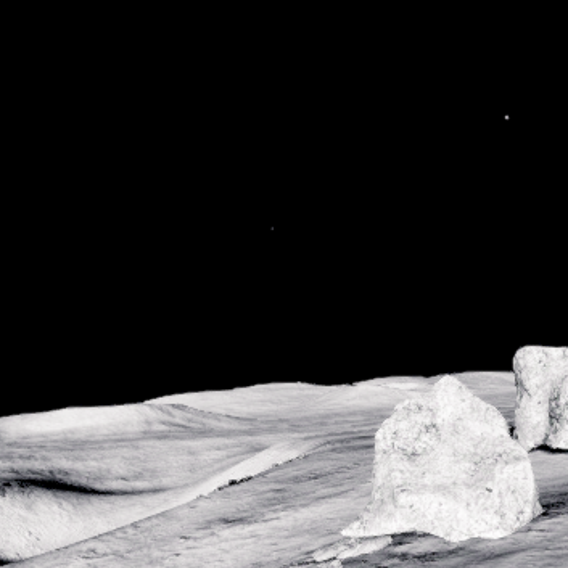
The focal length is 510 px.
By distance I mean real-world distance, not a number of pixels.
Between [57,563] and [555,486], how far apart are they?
35.9 metres

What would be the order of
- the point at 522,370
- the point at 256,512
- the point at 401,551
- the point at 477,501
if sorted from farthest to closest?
the point at 256,512, the point at 522,370, the point at 401,551, the point at 477,501

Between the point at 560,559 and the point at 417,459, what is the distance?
24.1ft

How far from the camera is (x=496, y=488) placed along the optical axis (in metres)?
16.9

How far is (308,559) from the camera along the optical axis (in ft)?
70.8

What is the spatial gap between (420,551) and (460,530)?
1860 mm

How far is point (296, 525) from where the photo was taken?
29029 mm

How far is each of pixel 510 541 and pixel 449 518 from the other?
2032mm

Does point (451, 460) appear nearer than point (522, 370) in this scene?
Yes

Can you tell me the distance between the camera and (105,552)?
36.8 m

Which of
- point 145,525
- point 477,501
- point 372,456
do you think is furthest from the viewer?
point 372,456

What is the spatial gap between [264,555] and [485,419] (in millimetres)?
13357

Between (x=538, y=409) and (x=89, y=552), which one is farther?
(x=89, y=552)

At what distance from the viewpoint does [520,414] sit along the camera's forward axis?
29195 millimetres

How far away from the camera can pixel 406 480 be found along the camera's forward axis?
1845 centimetres

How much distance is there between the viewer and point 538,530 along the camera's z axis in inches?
609

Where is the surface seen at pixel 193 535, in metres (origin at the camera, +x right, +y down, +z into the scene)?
(-6.50, 18.49, 34.89)

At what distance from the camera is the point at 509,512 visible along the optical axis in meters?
16.1

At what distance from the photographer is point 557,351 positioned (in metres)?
28.8

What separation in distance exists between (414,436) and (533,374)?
1205 centimetres

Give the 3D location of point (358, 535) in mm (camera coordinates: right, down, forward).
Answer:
(2901, 9971, 18719)

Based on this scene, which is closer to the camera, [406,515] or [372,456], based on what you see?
[406,515]

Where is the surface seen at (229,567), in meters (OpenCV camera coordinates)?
(-2.90, 15.29, 25.36)
